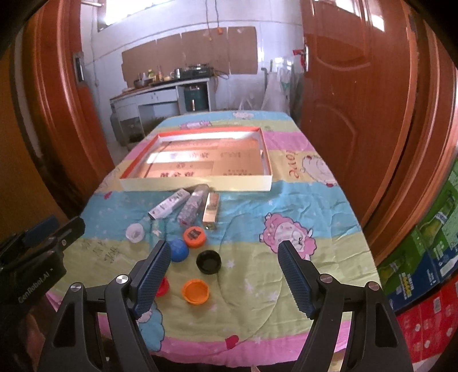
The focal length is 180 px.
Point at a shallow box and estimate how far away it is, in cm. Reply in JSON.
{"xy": [197, 180], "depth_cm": 30.1}
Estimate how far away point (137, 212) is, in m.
0.287
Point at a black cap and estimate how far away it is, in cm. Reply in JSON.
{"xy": [209, 262], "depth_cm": 21.1}
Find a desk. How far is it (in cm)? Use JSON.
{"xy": [329, 200], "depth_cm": 27.7}
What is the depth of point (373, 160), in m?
0.431
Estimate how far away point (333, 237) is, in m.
0.222
